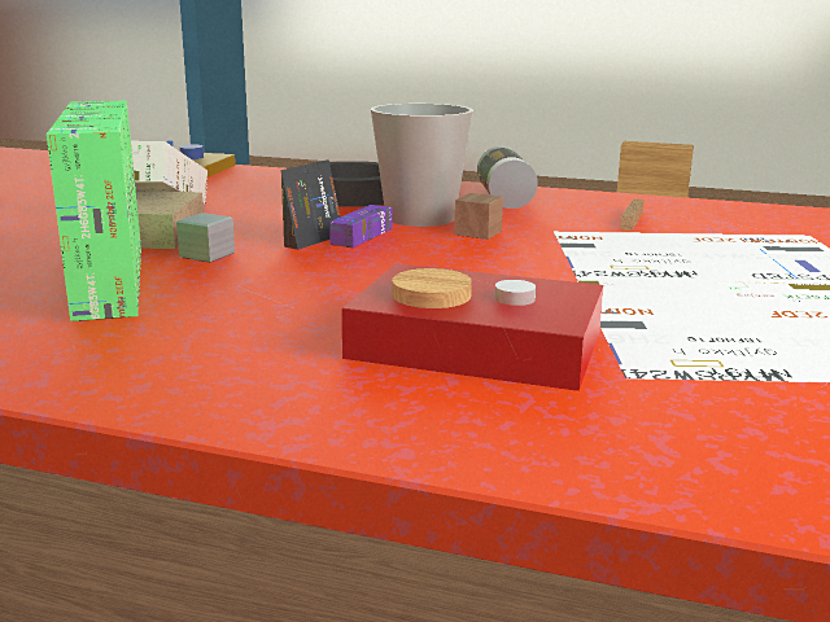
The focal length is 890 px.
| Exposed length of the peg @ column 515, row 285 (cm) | 0.7cm |
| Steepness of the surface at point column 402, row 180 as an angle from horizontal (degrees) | 82° |
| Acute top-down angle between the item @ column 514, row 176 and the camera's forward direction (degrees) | 4° |
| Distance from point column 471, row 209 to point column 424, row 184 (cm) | 4.9cm |
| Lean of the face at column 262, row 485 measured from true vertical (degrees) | 0° |
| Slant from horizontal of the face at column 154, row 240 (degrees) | 90° |
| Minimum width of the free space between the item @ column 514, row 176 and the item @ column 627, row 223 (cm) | 8.4cm |
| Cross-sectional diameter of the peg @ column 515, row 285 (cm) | 2.2cm |
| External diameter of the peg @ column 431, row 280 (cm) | 4.3cm |
